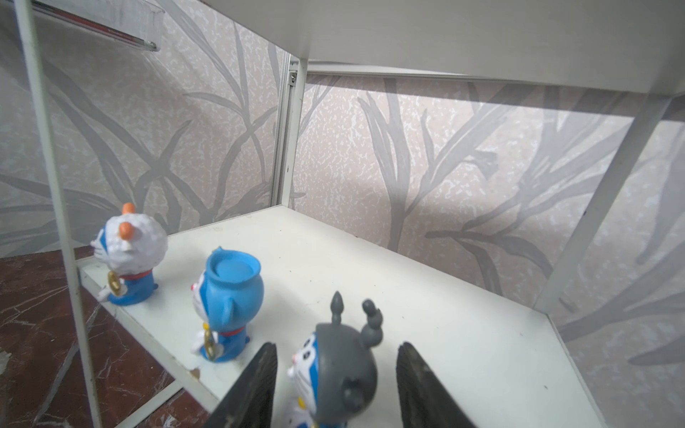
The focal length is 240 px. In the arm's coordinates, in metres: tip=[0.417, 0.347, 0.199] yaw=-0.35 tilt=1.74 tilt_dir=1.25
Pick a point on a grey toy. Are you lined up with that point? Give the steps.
Grey toy: at (334, 373)
Spot straight below the gripper: (330, 353)
Gap right in the image ≈ -0.001 m
Gap up in the image ≈ -0.017 m
Image right, in the arm's axes = (cos(yaw), sin(yaw)) = (cos(-0.35), sin(-0.35)) = (0.939, -0.343)
Image up, in the arm's axes = (-sin(yaw), cos(yaw)) = (0.343, 0.939)
Move = gap right × image right + gap up × image up = -0.001 × (0.939, -0.343) + (-0.017) × (0.343, 0.939) = (-0.007, -0.016) m
Target = tip + move = (0.417, 0.347) + (-0.007, -0.016) = (0.410, 0.331) m
Distance to move = √((-0.007)² + (-0.016)²) = 0.017 m
Lined up (within 0.02 m)? 0.017 < 0.02, so yes
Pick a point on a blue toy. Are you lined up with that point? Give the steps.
Blue toy: at (227, 289)
Spot straight below the gripper: (330, 353)
Gap right in the image ≈ -0.045 m
Gap up in the image ≈ 0.009 m
Image right, in the arm's axes = (cos(yaw), sin(yaw)) = (cos(-0.35), sin(-0.35)) = (0.939, -0.343)
Image up, in the arm's axes = (-sin(yaw), cos(yaw)) = (0.343, 0.939)
Move = gap right × image right + gap up × image up = -0.045 × (0.939, -0.343) + 0.009 × (0.343, 0.939) = (-0.039, 0.024) m
Target = tip + move = (0.417, 0.347) + (-0.039, 0.024) = (0.378, 0.371) m
Distance to move = √((-0.039)² + 0.024²) = 0.046 m
Lined up (within 0.02 m)? 0.046 ≥ 0.02, so no
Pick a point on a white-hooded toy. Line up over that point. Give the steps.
White-hooded toy: at (129, 244)
Spot straight below the gripper: (330, 353)
Gap right in the image ≈ -0.100 m
Gap up in the image ≈ 0.031 m
Image right, in the arm's axes = (cos(yaw), sin(yaw)) = (cos(-0.35), sin(-0.35)) = (0.939, -0.343)
Image up, in the arm's axes = (-sin(yaw), cos(yaw)) = (0.343, 0.939)
Move = gap right × image right + gap up × image up = -0.100 × (0.939, -0.343) + 0.031 × (0.343, 0.939) = (-0.083, 0.063) m
Target = tip + move = (0.417, 0.347) + (-0.083, 0.063) = (0.334, 0.410) m
Distance to move = √((-0.083)² + 0.063²) = 0.104 m
Lined up already (within 0.02 m)? 0.104 ≥ 0.02, so no
